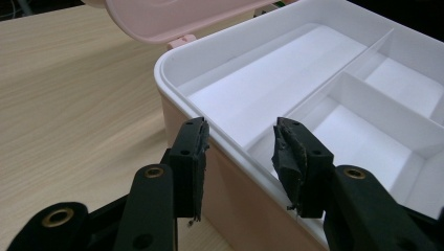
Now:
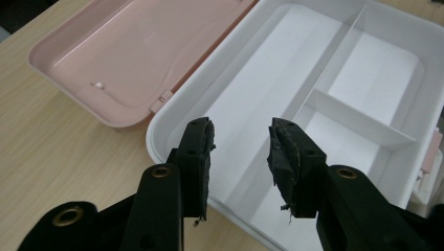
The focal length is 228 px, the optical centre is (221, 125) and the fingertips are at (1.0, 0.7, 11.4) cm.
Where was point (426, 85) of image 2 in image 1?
out of view
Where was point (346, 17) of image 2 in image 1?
[371, 42]
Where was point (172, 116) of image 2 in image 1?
[189, 62]
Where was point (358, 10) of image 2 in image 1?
[385, 33]
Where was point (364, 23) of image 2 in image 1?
[390, 48]
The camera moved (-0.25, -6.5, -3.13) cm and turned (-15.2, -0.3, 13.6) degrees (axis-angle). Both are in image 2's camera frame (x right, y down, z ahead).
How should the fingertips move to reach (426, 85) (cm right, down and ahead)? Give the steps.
In image 1: out of view, so can't triangulate
Estimated depth ≈ 18.5 cm
Right of the camera ≈ 16.8 cm
Down from the camera ≈ -3.3 cm
Offset = (right, down, depth) − fingertips = (16.8, -3.3, 18.5) − (1.0, 0.7, 11.4) = (15.8, -4.0, 7.1) cm
Is that point where the fingertips would close? no
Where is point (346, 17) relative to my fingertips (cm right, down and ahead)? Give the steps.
In image 1: (371, 42)
Lens distortion: small
Without the rotation = (371, 42) rotated by (15.2, 0.3, -13.6) degrees = (363, -78)
Parallax in y = -78 − 17 = -95 px
Pixels from centre = -78 − 125 = -203 px
Depth = (focal length × move down − pixels from centre × move ahead) ÷ parallax = (228 × (-6.5) − (-203) × (-3.13)) ÷ (-95) = (-1482 − 635.39) ÷ (-95) = -2117.39 ÷ (-95) = 22.3 cm
Right of the camera ≈ 12.3 cm
Down from the camera ≈ -10.7 cm
Offset = (right, down, depth) − fingertips = (12.3, -10.7, 22.3) − (1.0, 0.7, 11.4) = (11.3, -11.4, 10.9) cm
Is that point where the fingertips would close? no
